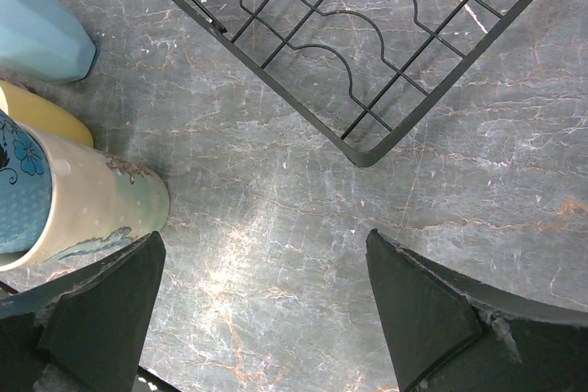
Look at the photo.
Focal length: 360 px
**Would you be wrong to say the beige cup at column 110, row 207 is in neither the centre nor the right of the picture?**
No

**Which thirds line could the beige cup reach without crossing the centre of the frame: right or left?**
Left

